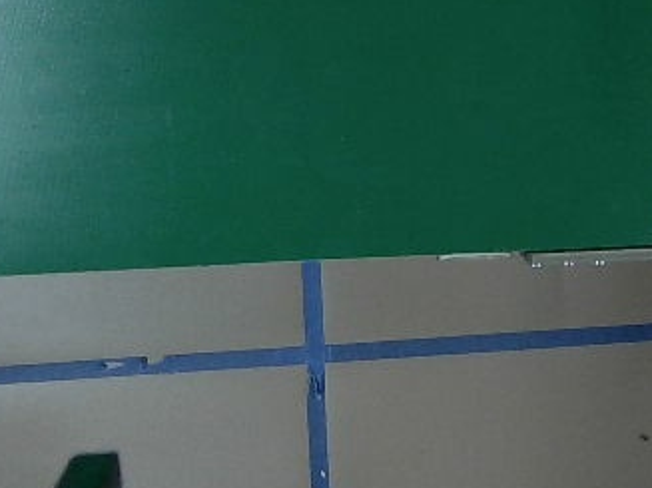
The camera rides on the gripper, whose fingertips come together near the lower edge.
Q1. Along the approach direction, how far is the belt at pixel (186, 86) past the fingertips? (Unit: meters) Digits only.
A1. 0.234

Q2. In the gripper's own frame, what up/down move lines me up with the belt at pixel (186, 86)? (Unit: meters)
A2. up 0.056

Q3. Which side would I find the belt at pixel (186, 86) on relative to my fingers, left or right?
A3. left

